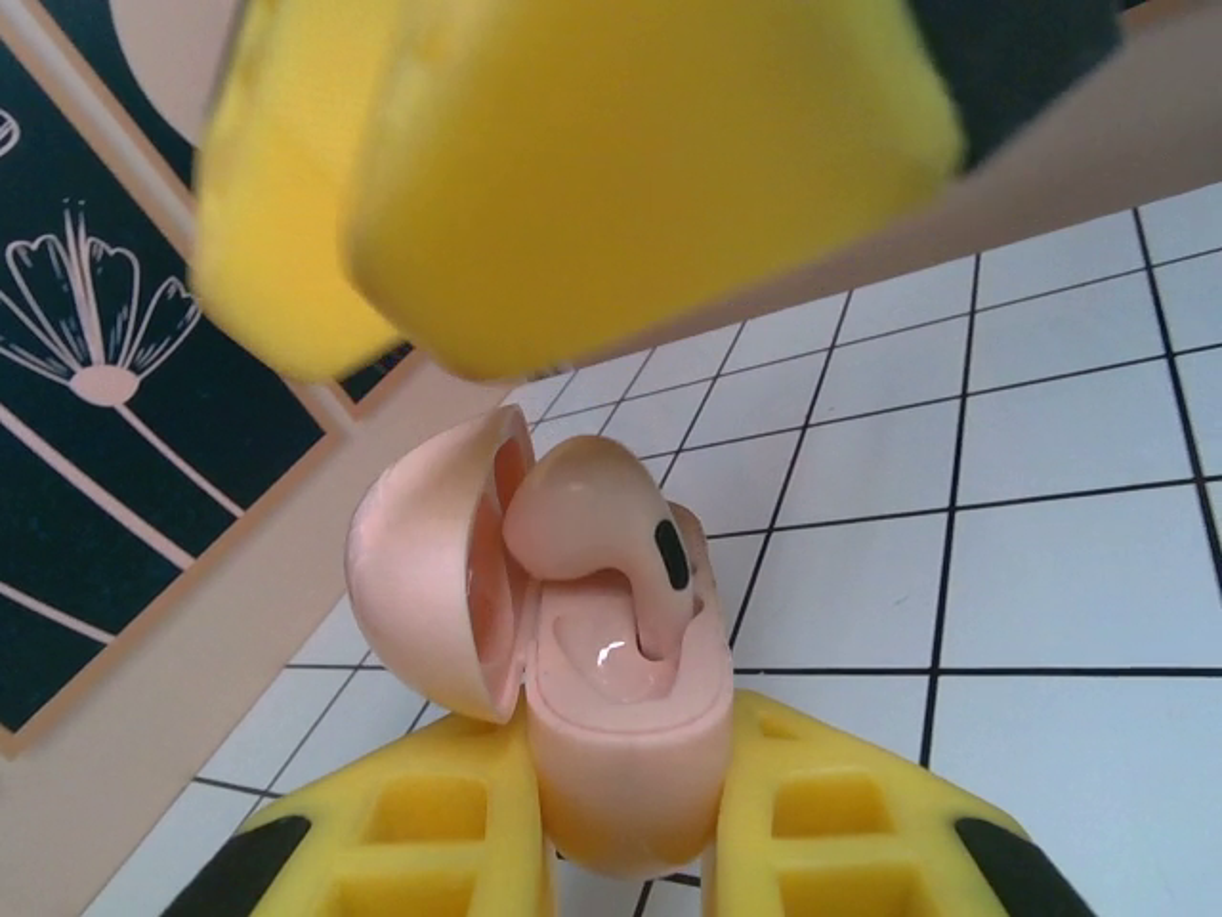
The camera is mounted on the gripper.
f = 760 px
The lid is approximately 1.8 centimeters in width.
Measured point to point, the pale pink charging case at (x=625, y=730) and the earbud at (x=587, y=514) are 2.1 centimeters apart.
